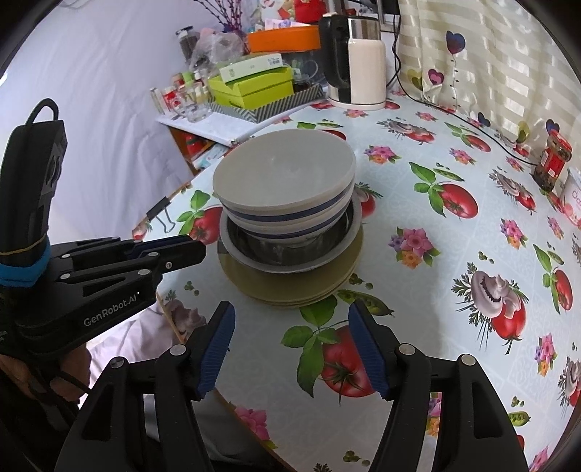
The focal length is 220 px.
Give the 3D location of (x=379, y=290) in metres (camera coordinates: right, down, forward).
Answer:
(0.087, 0.042, 0.202)

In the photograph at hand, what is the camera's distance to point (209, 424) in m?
0.151

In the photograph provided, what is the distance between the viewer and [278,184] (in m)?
0.178

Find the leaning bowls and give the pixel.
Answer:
(286,188)

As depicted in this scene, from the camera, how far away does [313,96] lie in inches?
19.40

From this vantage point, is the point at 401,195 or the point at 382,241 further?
the point at 401,195

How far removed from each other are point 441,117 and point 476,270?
43.6 centimetres

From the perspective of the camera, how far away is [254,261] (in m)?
0.174

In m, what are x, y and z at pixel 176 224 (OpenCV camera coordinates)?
(-0.173, -0.034, 0.310)

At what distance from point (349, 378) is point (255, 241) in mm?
146

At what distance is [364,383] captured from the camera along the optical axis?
0.516ft

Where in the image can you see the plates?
(290, 280)

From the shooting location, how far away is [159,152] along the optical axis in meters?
0.898

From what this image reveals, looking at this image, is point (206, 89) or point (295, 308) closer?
point (295, 308)

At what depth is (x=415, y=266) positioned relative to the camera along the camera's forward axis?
0.681 ft

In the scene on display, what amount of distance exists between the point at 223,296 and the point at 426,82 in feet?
2.301

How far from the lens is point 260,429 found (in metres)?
0.146

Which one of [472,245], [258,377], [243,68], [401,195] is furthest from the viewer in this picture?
[243,68]

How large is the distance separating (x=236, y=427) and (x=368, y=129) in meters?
0.489
